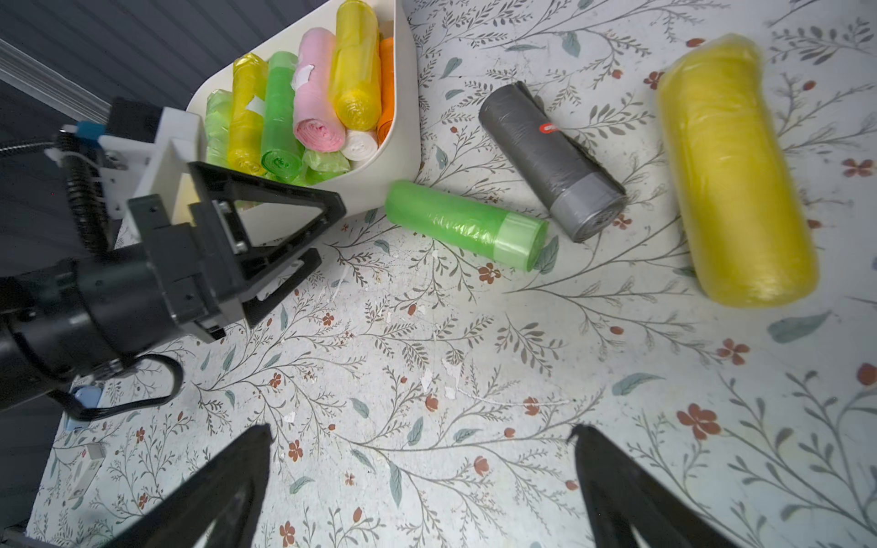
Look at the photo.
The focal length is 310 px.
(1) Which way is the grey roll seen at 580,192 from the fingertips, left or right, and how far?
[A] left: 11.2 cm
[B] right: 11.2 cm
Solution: [B] right: 11.2 cm
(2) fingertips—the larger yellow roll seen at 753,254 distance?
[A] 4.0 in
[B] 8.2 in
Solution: [B] 8.2 in
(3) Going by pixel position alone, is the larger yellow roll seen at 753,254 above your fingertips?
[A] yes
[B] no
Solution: [A] yes
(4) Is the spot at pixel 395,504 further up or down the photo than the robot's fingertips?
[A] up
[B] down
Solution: [B] down
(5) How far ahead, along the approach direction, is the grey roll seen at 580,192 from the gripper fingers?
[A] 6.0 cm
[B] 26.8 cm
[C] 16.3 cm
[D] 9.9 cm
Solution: [C] 16.3 cm
